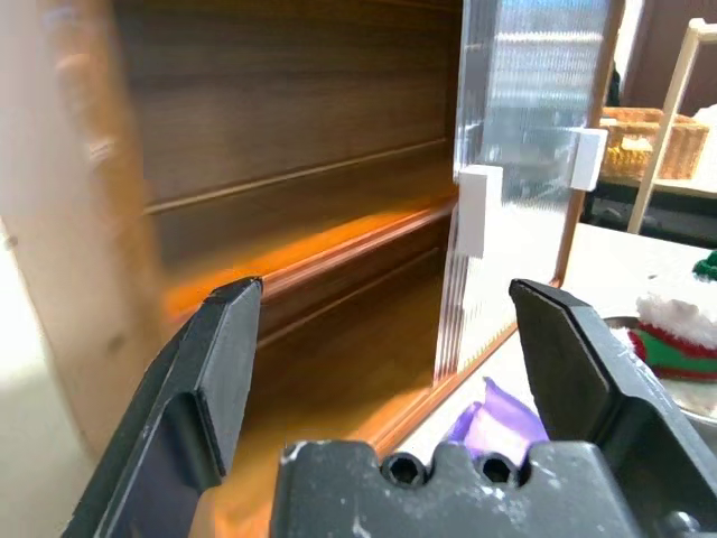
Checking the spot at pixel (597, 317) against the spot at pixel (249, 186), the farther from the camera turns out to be the spot at pixel (249, 186).
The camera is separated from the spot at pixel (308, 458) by 6.1 centimeters.
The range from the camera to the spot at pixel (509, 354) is 41.9 centimeters.
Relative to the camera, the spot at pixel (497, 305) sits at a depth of 38.6 centimeters.
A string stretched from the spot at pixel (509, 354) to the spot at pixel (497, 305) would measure 6.5 centimeters.
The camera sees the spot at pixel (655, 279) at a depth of 36.1 centimeters.
